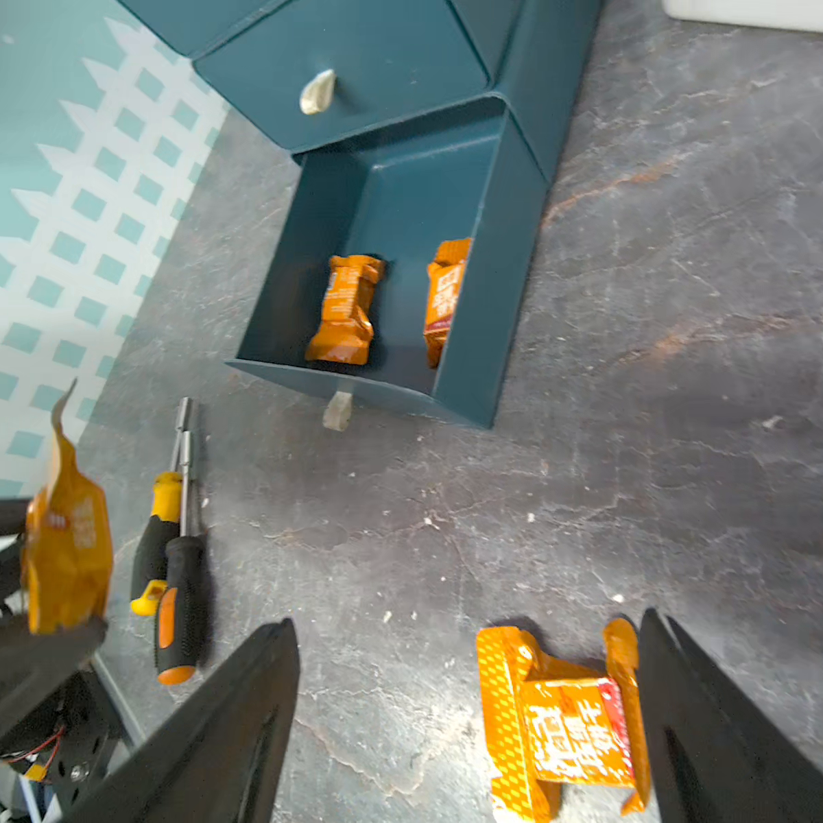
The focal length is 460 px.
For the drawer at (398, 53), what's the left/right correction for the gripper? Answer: Left 0.034 m
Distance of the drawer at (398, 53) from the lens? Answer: 0.237 m
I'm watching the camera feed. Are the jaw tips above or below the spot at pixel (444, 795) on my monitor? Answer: Above
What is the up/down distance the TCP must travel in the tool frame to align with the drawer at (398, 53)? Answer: Up 0.130 m
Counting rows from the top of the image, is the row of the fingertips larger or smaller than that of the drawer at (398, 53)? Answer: Larger
